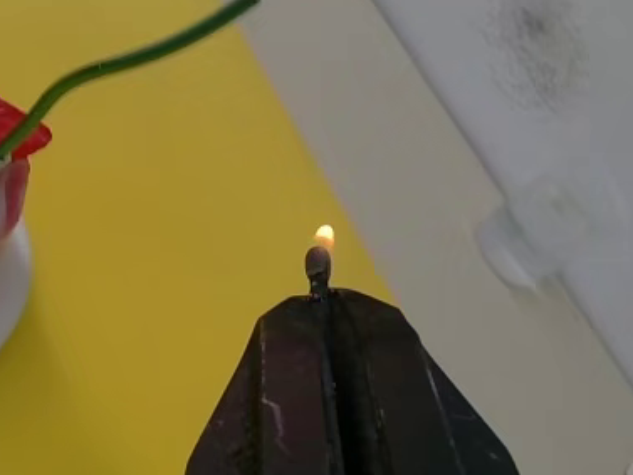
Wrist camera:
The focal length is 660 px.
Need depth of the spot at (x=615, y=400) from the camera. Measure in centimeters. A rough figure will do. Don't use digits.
fifty-four centimetres
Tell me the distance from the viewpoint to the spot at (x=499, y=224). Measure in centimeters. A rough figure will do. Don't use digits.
fifty-five centimetres
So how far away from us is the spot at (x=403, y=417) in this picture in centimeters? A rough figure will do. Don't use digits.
seven centimetres
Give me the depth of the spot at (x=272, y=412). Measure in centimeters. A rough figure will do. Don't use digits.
seven centimetres
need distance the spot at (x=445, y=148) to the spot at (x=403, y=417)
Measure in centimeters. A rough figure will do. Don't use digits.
fifty-four centimetres
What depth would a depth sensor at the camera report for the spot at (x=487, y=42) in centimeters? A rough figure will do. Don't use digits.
sixty-four centimetres
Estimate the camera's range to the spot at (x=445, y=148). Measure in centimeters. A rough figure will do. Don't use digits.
fifty-nine centimetres
